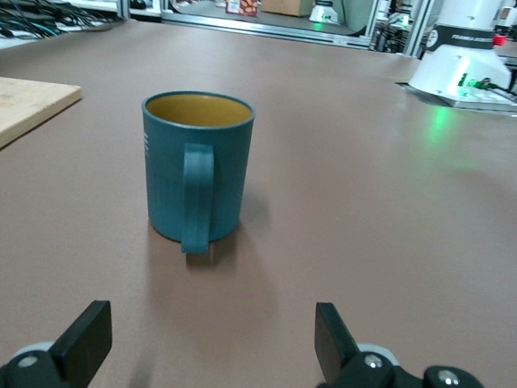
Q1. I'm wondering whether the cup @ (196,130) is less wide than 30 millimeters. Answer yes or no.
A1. No

